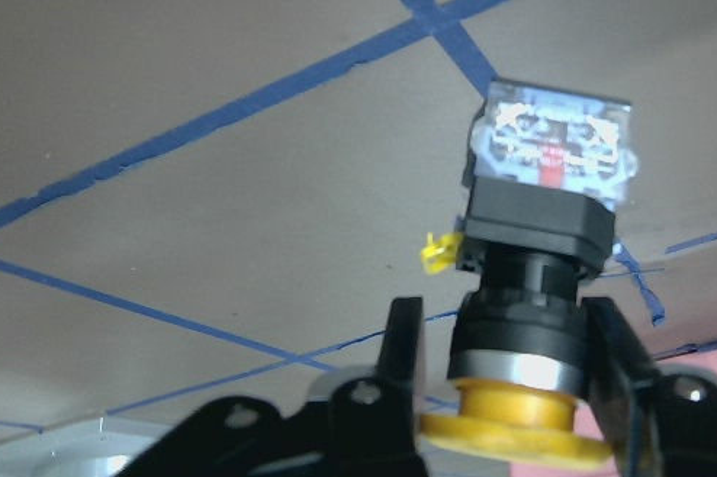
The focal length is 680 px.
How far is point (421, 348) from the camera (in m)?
0.145
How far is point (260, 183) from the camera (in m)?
0.276
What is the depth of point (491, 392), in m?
0.130
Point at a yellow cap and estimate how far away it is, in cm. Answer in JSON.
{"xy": [507, 422], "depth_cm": 12.8}
